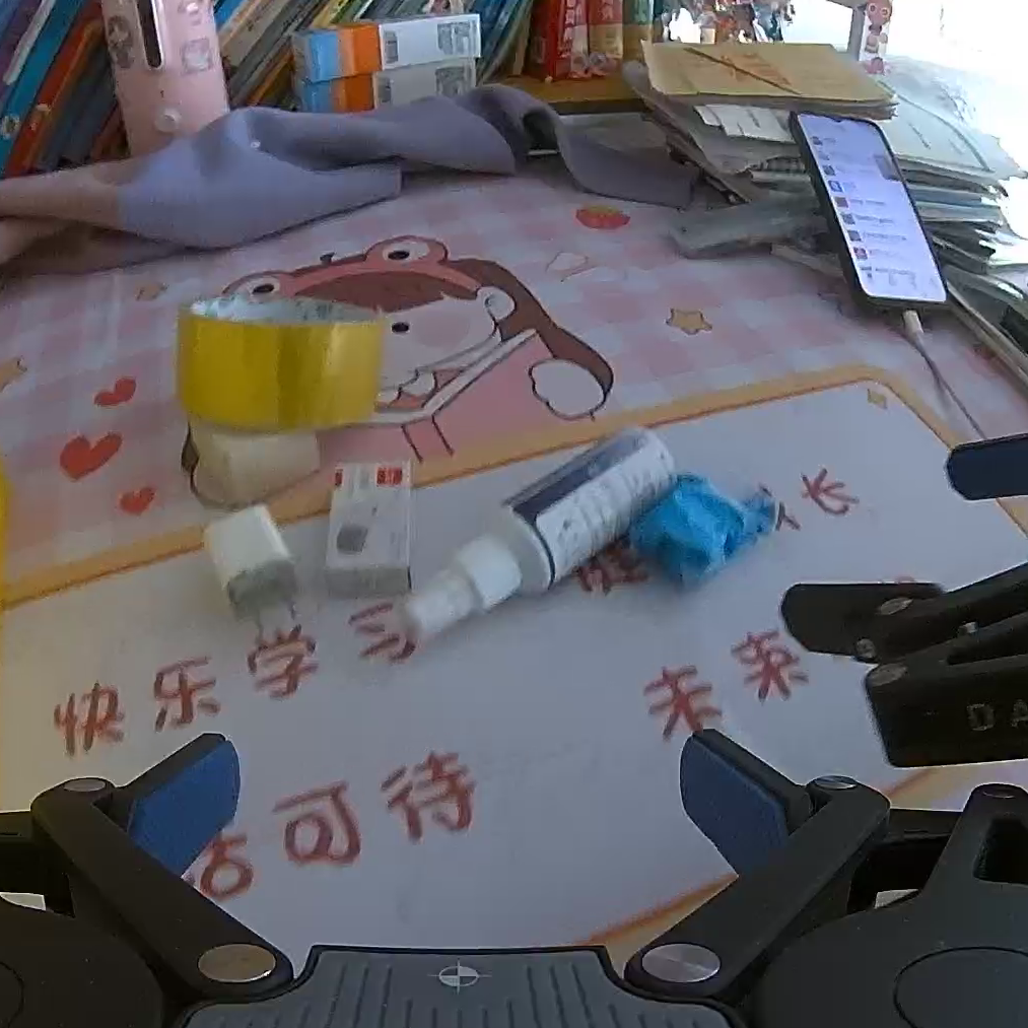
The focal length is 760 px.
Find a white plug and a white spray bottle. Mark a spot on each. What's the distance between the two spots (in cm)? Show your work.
White plug: pixel (249, 564), depth: about 25.5 cm
White spray bottle: pixel (552, 523), depth: about 25.4 cm
Difference across the image: about 10.5 cm
Depth difference = 25.5 - 25.4 = 0.1 cm
Distance = sqrt(difference across the image^2 + depth difference^2) = sqrt(10.5^2 + 0.1^2) = 10.5 cm
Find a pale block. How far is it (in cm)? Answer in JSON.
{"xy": [257, 466], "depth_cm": 29.4}
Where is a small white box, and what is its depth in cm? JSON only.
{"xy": [370, 530], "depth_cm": 27.5}
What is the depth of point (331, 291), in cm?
41.7
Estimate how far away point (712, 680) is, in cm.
24.9
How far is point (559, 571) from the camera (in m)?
0.260
